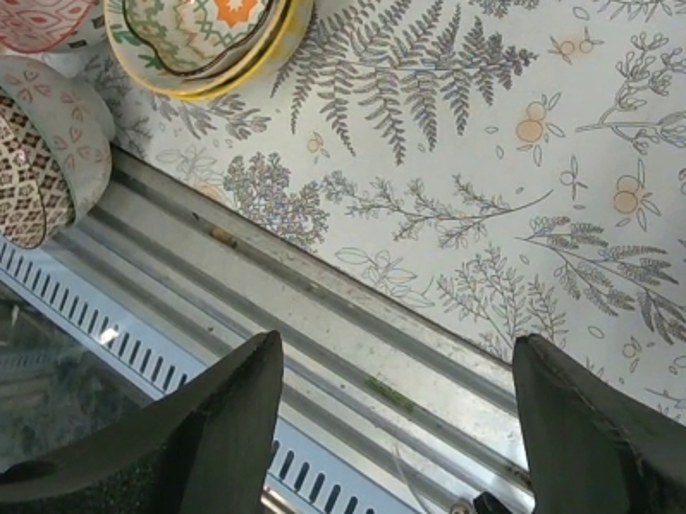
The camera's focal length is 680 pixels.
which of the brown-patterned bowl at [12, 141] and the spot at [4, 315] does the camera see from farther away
The spot at [4, 315]
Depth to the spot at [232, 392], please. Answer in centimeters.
9.4 cm
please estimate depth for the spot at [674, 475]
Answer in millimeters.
44 mm
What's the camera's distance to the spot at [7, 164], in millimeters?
397 mm
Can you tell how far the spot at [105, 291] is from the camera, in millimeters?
465 mm
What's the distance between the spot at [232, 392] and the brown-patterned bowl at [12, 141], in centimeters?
34.9 cm
